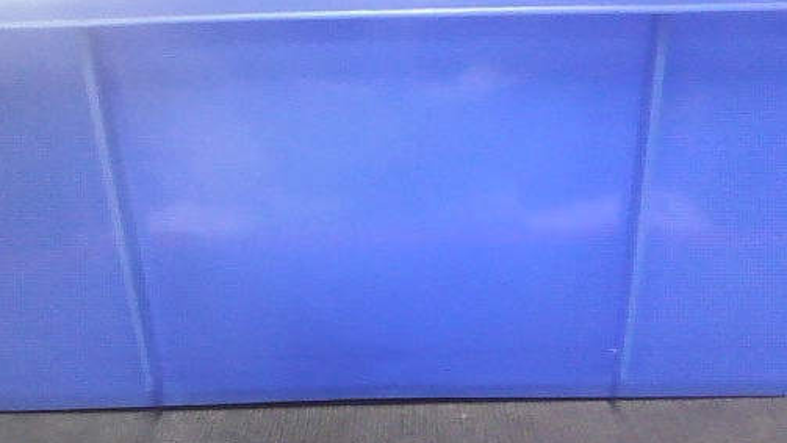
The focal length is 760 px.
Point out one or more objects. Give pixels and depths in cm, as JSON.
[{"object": "blue plastic bin", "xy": [237, 176], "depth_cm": 28.3}]
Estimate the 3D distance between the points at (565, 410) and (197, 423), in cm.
15.6
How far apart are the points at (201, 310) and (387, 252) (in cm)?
8.0
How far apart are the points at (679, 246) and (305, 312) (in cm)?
15.0
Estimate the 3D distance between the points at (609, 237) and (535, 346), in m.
0.055
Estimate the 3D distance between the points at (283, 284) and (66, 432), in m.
0.113
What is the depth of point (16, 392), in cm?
32.5
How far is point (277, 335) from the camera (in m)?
0.313
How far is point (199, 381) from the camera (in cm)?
32.3
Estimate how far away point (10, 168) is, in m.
0.286
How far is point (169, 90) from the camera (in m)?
0.273
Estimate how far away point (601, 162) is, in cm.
28.1
